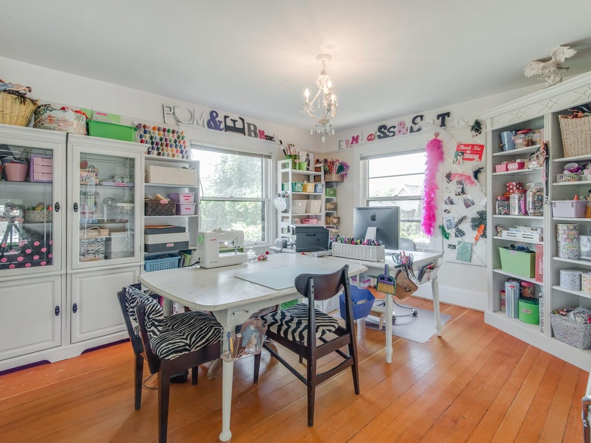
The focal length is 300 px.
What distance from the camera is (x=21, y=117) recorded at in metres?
2.24

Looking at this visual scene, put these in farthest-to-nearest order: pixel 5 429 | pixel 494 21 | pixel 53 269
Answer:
1. pixel 53 269
2. pixel 494 21
3. pixel 5 429

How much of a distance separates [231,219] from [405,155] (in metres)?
2.55

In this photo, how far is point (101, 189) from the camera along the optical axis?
8.89 feet

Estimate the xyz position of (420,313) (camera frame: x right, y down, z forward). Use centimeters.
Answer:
(141, 104, 340)

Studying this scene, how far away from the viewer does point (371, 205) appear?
4562 millimetres

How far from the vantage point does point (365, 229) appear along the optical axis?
290cm

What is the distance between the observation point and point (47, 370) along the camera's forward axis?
2.24 m

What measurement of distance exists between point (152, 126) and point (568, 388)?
4.11 metres

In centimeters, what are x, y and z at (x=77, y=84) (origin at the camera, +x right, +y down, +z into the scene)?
(-202, -127, 279)

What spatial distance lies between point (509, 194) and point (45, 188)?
4167mm

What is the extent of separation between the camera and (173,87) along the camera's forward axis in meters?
3.08

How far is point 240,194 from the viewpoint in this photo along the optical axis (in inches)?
162

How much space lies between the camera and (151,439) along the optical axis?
5.09ft

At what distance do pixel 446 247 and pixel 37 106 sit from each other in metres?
4.38

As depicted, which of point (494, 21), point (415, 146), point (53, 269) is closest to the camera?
point (494, 21)

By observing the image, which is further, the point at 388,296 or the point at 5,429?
the point at 388,296

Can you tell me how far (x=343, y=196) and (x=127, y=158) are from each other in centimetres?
312

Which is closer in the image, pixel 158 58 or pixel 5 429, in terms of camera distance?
pixel 5 429

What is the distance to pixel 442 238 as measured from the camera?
3826mm

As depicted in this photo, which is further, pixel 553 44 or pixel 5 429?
pixel 553 44

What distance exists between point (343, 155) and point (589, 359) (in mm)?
3621

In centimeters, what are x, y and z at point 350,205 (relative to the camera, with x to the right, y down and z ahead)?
(86, -25, 474)
